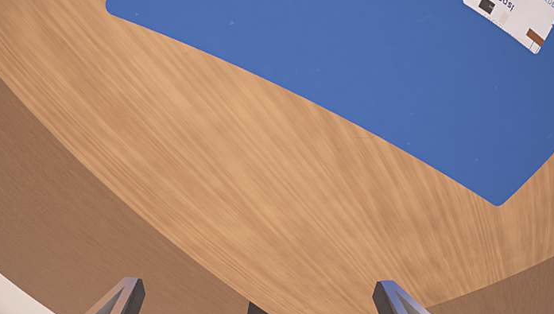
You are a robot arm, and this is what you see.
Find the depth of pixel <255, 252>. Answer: 38.6 cm from the camera.
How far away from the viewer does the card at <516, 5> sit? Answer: Approximately 18.5 cm.
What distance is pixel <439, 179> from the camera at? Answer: That's 29.2 cm.
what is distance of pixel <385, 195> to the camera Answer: I'd estimate 31.1 cm.
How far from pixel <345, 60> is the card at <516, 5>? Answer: I get 14.6 cm.
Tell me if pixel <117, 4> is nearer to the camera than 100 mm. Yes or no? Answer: No
